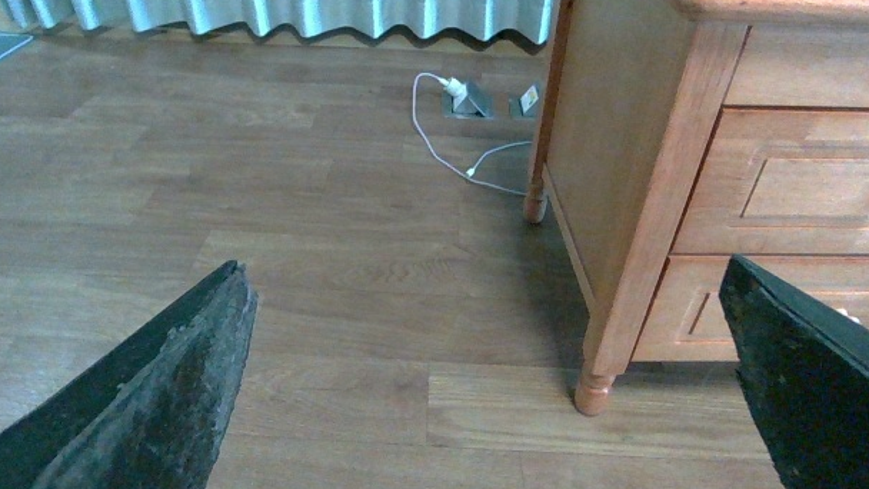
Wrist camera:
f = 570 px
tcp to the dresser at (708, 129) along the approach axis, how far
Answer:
around 0.313 m
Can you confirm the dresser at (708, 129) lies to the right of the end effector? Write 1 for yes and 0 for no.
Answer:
1
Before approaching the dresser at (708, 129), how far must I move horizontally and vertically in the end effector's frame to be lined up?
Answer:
0.208 m to the right, then 0.120 m down
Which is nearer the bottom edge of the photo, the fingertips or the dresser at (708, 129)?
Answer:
the fingertips
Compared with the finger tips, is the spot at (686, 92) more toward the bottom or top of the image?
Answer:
top
